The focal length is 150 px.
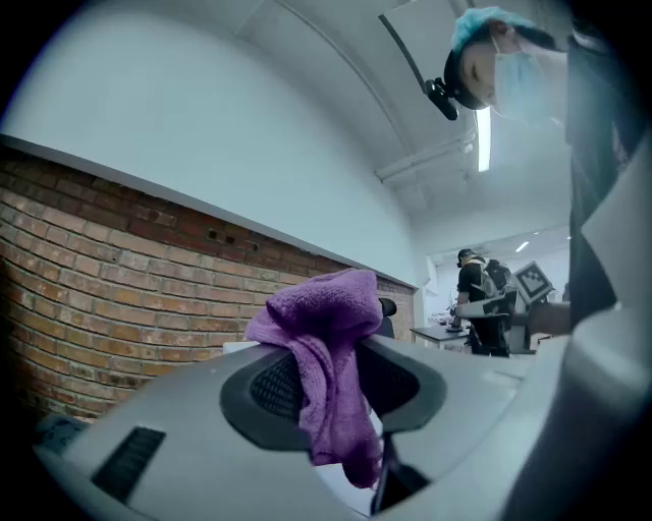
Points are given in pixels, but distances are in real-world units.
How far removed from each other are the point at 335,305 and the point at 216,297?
622mm

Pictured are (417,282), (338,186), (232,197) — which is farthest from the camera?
(417,282)

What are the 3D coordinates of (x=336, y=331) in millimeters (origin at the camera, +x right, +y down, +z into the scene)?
(6, 47, 96)

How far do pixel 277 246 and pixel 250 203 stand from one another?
282 mm

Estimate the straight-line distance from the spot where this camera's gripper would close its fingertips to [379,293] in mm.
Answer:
1610

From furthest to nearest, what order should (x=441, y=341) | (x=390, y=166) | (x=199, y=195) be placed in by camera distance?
(x=390, y=166) > (x=441, y=341) > (x=199, y=195)

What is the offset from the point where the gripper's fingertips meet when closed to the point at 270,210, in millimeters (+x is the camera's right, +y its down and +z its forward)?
(-246, -260, 494)

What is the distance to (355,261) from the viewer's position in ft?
3.41

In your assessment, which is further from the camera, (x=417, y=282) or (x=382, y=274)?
(x=417, y=282)

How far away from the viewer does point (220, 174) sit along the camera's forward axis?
451 millimetres

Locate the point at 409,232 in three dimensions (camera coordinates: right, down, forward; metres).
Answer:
(1.529, -0.509, 2.673)

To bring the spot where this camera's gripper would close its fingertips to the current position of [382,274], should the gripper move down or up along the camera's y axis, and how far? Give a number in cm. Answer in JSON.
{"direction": "down", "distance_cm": 8.9}

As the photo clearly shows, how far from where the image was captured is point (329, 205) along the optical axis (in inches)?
36.23

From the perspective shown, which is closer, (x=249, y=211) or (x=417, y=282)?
(x=249, y=211)

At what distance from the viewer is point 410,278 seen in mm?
2178

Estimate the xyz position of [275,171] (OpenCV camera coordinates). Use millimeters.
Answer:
(-242, -413, 642)

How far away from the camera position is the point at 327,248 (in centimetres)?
84.0

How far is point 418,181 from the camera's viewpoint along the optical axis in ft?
7.46

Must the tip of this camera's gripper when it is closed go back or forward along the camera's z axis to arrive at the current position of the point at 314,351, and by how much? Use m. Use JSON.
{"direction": "back", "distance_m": 0.024}

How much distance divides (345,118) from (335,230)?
1.53 m

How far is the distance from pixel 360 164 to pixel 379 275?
1169 mm

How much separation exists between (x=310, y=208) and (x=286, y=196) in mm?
148

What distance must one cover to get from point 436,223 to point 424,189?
747 mm

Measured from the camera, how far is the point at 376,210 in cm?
152.6

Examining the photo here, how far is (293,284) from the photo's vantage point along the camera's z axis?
2.653 feet

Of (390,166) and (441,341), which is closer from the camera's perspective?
(441,341)

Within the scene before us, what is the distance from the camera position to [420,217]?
2.97 meters
